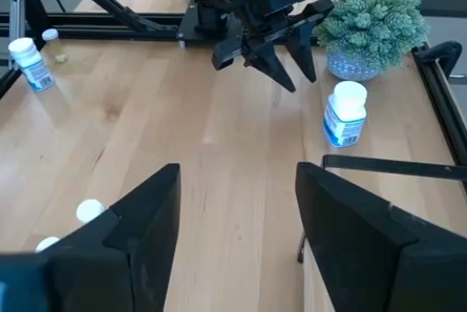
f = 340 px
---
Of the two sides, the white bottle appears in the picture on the right.
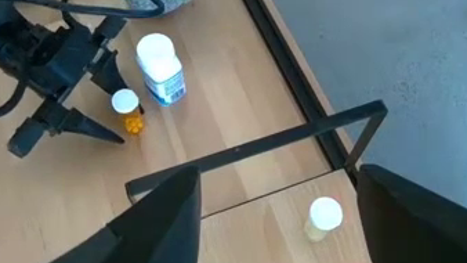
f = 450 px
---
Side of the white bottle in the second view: left.
